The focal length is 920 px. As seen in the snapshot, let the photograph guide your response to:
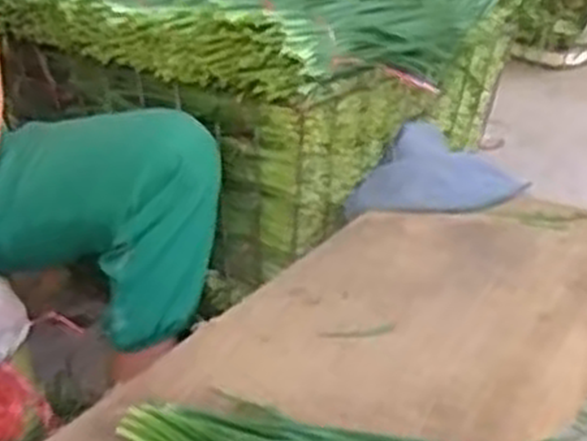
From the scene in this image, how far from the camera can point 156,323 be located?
1236 millimetres

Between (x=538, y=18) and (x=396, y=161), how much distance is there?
1.759 metres

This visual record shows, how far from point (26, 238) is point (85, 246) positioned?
73 mm

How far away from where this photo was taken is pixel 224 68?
120.2 centimetres

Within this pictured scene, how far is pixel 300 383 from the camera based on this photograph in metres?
0.912

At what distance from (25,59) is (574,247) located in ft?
3.000

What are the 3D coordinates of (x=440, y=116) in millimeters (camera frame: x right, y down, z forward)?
(236, -166, 1482)

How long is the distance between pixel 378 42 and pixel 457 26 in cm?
20.3

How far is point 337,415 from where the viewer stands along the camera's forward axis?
861mm

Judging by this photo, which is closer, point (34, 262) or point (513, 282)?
point (513, 282)

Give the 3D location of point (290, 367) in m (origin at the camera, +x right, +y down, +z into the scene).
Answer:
(-0.003, 0.151, 0.940)

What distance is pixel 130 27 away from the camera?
4.239 ft

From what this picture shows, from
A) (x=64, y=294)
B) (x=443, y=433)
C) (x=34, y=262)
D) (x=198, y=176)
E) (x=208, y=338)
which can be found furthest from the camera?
(x=64, y=294)

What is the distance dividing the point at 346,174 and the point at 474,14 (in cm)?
36.5

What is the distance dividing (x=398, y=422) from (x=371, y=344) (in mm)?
128

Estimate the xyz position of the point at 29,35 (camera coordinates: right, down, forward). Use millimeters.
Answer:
(-396, -276, 1448)

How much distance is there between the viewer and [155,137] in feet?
3.730

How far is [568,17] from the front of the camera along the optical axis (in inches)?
110.10

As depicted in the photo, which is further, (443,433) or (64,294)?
(64,294)

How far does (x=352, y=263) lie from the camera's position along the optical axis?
3.725 feet

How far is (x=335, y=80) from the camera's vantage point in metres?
1.221

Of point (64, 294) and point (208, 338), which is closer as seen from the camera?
point (208, 338)

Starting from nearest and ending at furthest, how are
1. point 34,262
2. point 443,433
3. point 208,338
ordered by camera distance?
point 443,433 → point 208,338 → point 34,262
